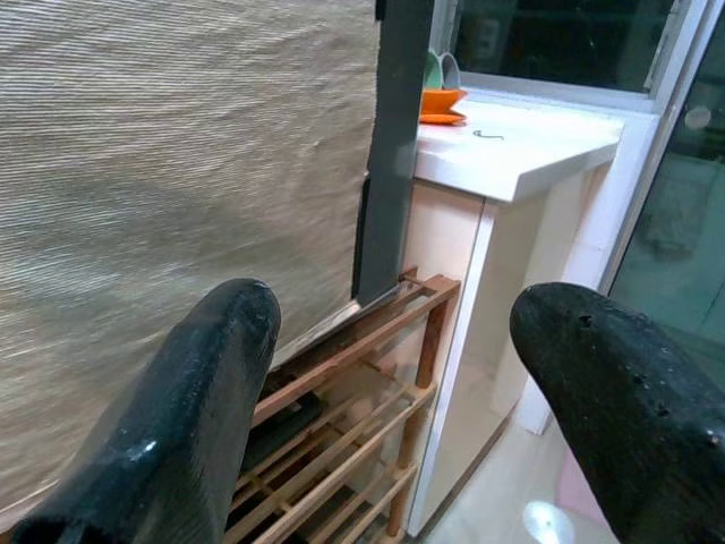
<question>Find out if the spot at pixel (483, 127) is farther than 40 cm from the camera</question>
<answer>yes</answer>
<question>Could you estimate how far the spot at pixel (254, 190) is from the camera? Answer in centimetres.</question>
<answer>approximately 30.7 cm</answer>
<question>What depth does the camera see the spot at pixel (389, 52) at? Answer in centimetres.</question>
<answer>approximately 38.7 cm</answer>
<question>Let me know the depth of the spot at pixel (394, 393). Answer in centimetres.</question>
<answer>approximately 69.2 cm</answer>
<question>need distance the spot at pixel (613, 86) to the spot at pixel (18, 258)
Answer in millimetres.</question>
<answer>approximately 1045 mm</answer>
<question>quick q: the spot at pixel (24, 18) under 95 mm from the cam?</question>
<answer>no</answer>
